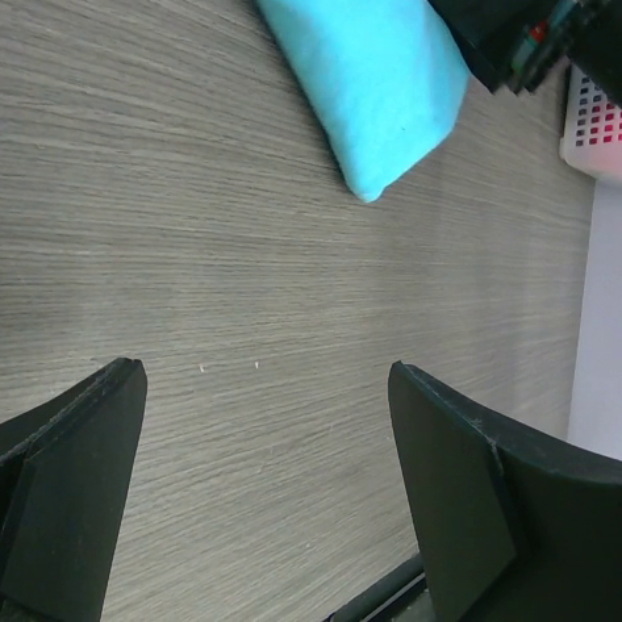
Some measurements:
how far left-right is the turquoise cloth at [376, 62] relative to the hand 53 millimeters to the right
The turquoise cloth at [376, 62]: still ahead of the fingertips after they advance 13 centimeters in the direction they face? Yes
